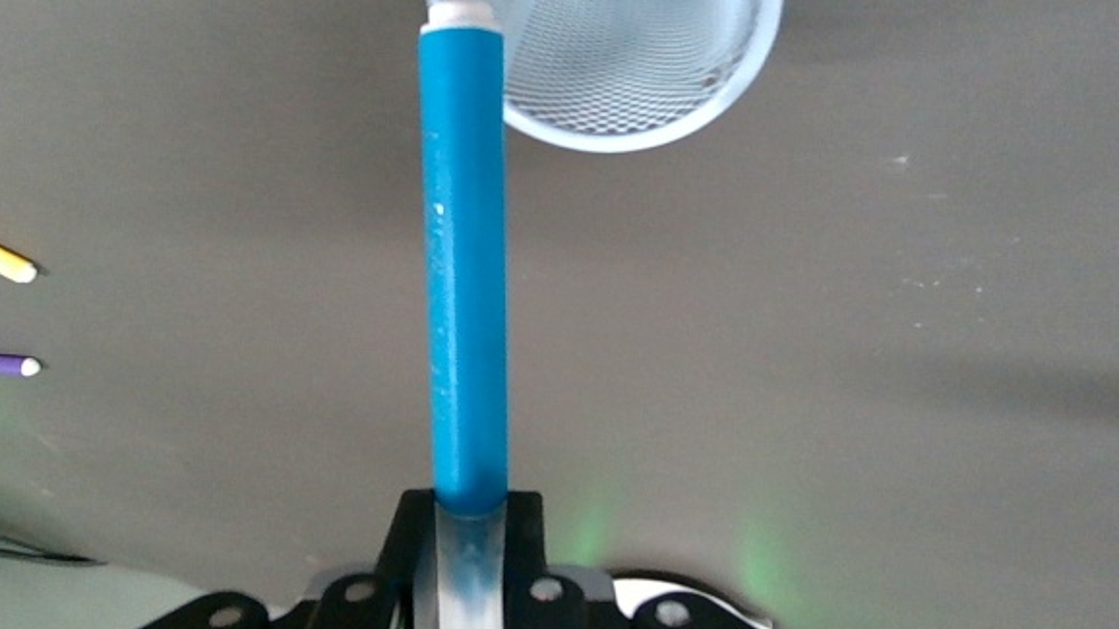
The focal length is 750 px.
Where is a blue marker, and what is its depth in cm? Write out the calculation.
Pixel: (463, 45)
Opposite edges: (430, 338), (506, 337)
Size in the image = √((506 - 430)² + (338 - 337)²) = 76 px
True size ≈ 1.4 cm
Depth = focal length × true size / size in the image = 750 × 1.4 / 76 = 13.8 cm
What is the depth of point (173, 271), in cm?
49.2
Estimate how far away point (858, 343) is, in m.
0.390
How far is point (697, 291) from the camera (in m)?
0.392
